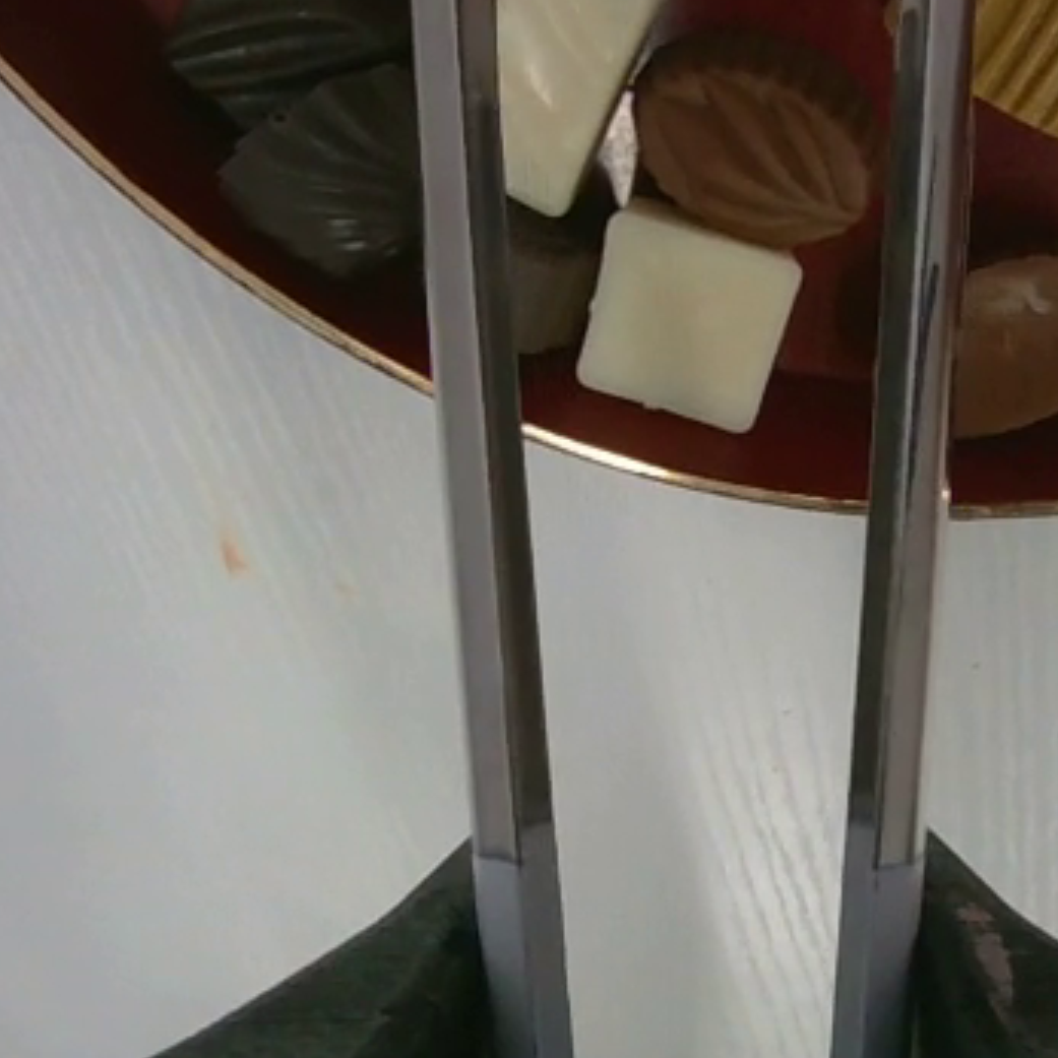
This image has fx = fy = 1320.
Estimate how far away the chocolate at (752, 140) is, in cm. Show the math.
Actual size ≈ 2.5 cm
Opposite edges: (722, 230), (786, 39)
Apparent size = √((786 - 722)² + (230 - 39)²) = 201 px
Depth = focal length × actual size / apparent size = 1320 × 2.5 / 201 = 16.4 cm
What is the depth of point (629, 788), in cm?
26.9
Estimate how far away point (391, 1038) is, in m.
0.08
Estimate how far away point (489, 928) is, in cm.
10.9
